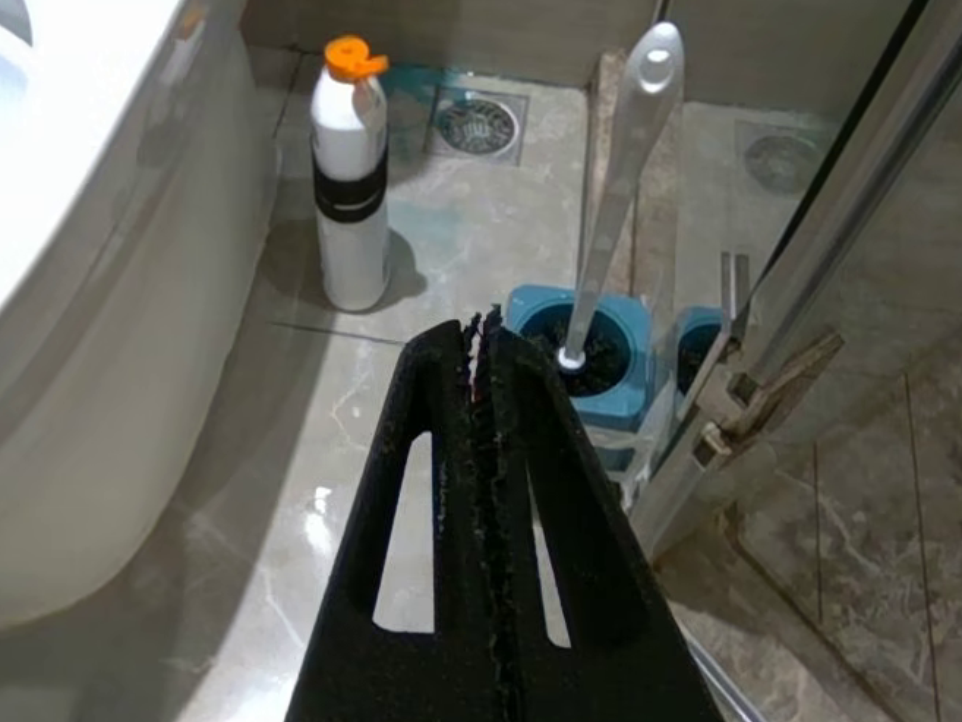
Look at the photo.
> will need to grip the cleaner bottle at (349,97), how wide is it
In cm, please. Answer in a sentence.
The estimated width of the cleaner bottle at (349,97) is 5.6 cm.
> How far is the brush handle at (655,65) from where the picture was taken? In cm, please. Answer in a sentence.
In camera coordinates, the brush handle at (655,65) has a depth of 40.9 cm.
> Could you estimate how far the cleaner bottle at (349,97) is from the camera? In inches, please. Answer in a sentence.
From where the picture was taken, the cleaner bottle at (349,97) is about 26.2 in away.
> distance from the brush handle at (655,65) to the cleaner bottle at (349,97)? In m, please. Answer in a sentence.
Going straight from the brush handle at (655,65) to the cleaner bottle at (349,97) covers 0.299 m.
